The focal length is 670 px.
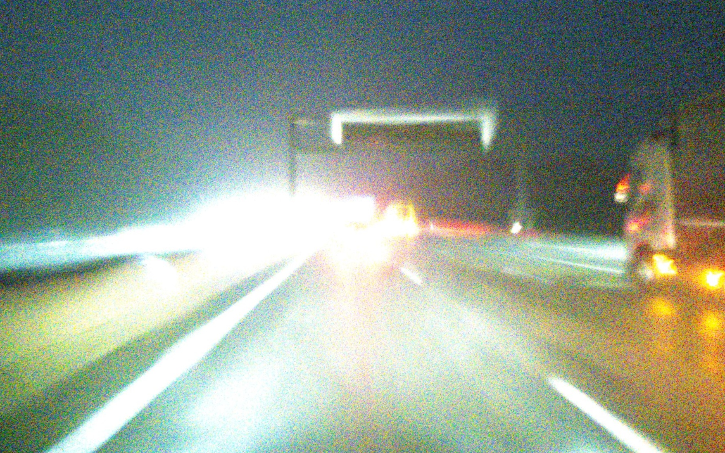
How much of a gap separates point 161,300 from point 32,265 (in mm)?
2236

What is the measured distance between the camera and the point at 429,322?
10.3 m

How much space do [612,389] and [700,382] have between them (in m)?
1.02

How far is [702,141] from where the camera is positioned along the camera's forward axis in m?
13.4

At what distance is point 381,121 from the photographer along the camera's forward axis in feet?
178

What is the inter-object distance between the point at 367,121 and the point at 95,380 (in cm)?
4851

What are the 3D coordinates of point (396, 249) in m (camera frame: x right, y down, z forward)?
(1.56, 1.00, 30.40)

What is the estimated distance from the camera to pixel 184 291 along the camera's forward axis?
12.0m

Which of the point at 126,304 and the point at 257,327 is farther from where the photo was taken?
the point at 257,327

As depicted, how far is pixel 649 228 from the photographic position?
15501 millimetres

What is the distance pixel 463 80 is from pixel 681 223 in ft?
136

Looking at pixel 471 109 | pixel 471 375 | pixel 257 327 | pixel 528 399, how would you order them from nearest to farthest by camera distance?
pixel 528 399
pixel 471 375
pixel 257 327
pixel 471 109

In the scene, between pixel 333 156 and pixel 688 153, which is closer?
pixel 688 153

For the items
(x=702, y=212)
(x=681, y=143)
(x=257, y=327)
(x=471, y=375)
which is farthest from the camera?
(x=681, y=143)

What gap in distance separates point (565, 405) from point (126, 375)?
13.6ft

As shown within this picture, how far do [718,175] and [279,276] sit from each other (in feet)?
36.7

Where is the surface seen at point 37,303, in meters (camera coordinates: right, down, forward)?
(-3.10, 0.70, 6.38)

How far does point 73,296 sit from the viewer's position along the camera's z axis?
717 centimetres

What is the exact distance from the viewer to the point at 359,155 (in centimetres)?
5447

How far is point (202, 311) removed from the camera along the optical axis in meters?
11.2

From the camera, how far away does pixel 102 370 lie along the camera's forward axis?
6.93m

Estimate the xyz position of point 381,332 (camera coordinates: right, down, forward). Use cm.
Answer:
(27, 142, 934)
